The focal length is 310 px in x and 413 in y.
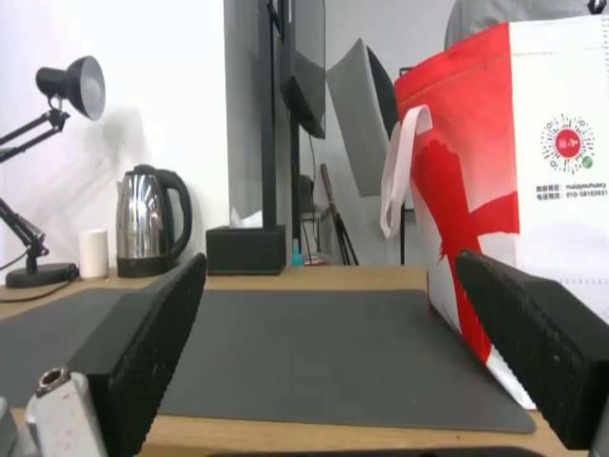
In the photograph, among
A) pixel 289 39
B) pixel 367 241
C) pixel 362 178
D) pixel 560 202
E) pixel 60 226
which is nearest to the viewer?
pixel 560 202

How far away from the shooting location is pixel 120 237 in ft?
2.762

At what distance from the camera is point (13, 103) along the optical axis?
1026mm

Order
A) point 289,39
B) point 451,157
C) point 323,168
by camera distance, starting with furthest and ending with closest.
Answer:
point 323,168 → point 289,39 → point 451,157

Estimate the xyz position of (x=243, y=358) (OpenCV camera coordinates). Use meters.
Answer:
(-0.084, 0.126, 0.410)

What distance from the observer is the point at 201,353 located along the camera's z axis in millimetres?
429

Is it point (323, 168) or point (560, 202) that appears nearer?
point (560, 202)

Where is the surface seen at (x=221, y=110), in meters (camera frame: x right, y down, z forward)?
(-0.259, -0.275, 0.929)

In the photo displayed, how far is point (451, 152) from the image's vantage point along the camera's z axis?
342mm

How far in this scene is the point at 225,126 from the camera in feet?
3.055

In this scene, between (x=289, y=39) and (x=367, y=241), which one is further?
(x=367, y=241)

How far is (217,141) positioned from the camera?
3.075 ft

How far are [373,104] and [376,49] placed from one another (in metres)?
1.521

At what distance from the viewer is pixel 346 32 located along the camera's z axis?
291.6 cm

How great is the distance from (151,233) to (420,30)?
277.7 centimetres

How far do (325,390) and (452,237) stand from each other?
19.3 cm

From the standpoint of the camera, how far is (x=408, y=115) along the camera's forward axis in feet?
1.216

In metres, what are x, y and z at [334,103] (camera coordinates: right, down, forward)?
(0.184, -0.640, 2.050)

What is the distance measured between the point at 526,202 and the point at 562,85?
0.091 meters

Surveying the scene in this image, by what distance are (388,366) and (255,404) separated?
16.4 cm

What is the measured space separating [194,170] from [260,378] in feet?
2.344

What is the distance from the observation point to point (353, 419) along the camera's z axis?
0.961ft

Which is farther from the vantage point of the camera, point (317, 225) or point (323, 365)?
point (317, 225)
